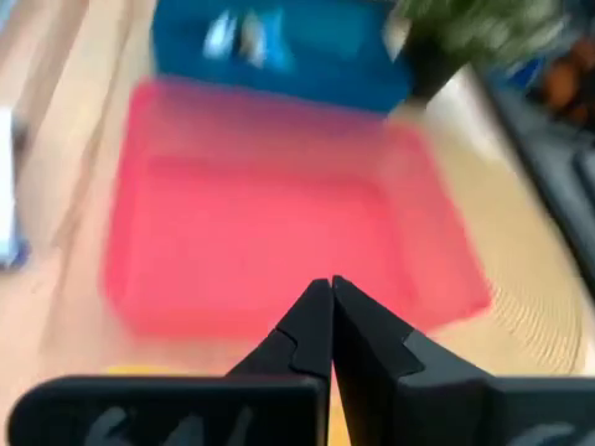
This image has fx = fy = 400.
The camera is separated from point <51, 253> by 267 millimeters.
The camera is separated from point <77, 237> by 279 millimeters.
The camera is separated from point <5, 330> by 233 millimeters.
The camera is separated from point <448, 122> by 523 millimeters.
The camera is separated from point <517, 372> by 333 millimeters.
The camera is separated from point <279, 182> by 366 millimeters.
